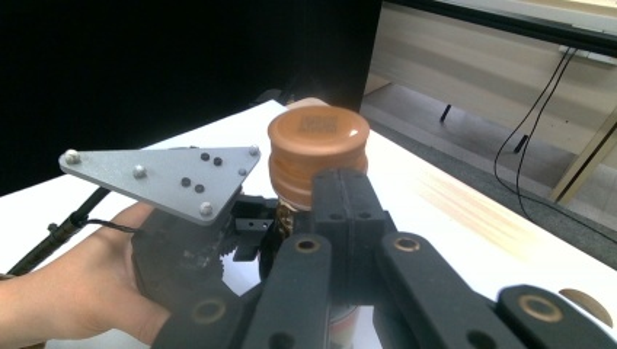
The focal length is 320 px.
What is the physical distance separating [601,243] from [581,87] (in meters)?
0.609

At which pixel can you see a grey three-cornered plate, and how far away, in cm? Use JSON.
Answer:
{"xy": [163, 178], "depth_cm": 14.6}

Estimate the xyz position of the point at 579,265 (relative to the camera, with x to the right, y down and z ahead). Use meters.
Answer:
(0.323, 0.109, 0.373)

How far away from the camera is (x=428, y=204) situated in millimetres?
422

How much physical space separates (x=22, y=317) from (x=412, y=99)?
81.42 inches

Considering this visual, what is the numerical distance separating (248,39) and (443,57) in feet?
2.948

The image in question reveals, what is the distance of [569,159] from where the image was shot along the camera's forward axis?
1.519m

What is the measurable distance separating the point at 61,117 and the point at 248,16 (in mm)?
554

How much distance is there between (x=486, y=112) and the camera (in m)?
1.365

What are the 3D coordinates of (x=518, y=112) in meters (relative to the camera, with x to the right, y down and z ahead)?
(0.853, -0.249, 1.271)

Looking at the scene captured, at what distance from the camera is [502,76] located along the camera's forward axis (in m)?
1.247

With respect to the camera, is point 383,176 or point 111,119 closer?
point 383,176

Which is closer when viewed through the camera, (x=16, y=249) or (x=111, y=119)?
(x=16, y=249)

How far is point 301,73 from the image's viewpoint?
44.96 inches

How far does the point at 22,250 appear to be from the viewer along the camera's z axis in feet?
1.188

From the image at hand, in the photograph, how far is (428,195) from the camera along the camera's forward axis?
1.509ft

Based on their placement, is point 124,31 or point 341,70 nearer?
point 124,31

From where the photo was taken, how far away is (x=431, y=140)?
1677 millimetres
